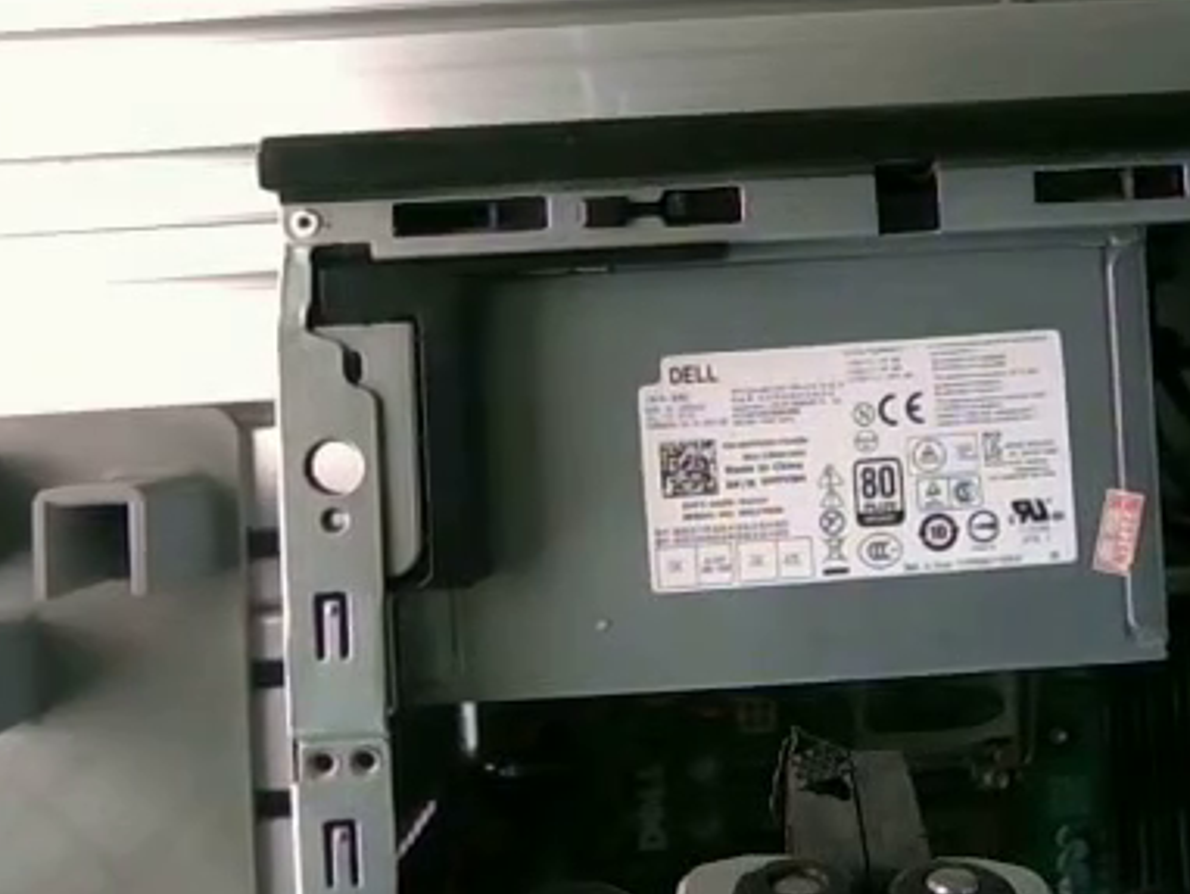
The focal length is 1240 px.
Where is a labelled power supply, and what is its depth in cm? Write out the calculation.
Position in the image: (811, 471)
Edges: (488, 487), (1150, 450)
Span in pixels = sqrt((1150 - 488)^2 + (487 - 450)^2) = 663 px
Physical span: about 12.1 cm
Depth = focal length * physical span / span in pixels = 1240 * 12.1 / 663 = 22.6 cm
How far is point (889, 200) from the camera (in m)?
0.218
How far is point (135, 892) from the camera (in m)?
0.367
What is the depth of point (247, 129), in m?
0.381
